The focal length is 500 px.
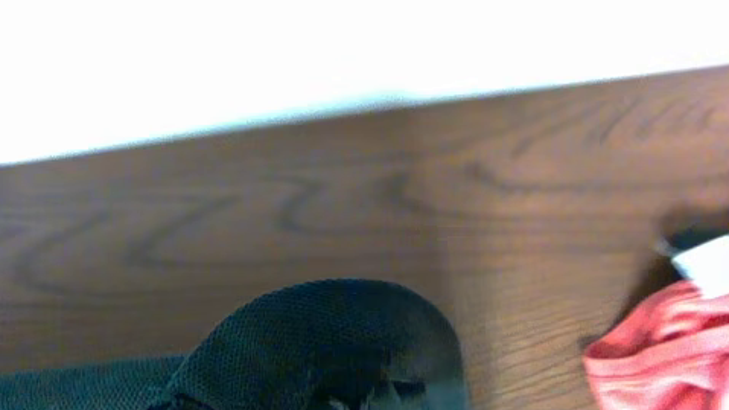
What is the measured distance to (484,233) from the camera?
0.413 meters

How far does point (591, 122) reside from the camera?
438mm

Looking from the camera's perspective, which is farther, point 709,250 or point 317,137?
point 317,137

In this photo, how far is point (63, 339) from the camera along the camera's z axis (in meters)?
0.406

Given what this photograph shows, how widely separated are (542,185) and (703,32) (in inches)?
6.72

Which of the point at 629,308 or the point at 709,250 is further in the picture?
the point at 629,308

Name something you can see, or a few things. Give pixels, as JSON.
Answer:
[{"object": "shirt", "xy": [311, 342]}]

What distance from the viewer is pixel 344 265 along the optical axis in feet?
1.354

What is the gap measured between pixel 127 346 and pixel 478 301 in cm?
29.3

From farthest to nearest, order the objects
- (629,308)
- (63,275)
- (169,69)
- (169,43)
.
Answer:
(63,275) → (629,308) → (169,69) → (169,43)

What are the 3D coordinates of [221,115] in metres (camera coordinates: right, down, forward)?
(-0.125, -0.078, 0.433)

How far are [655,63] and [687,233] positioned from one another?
15.3cm

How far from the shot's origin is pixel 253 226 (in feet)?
1.402

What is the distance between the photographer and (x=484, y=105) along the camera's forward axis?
1.474ft

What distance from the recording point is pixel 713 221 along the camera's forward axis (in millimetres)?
404

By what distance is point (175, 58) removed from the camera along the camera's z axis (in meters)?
0.349

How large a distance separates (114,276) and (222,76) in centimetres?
19.8

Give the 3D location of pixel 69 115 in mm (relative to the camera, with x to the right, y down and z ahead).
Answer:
(-241, -73, 399)
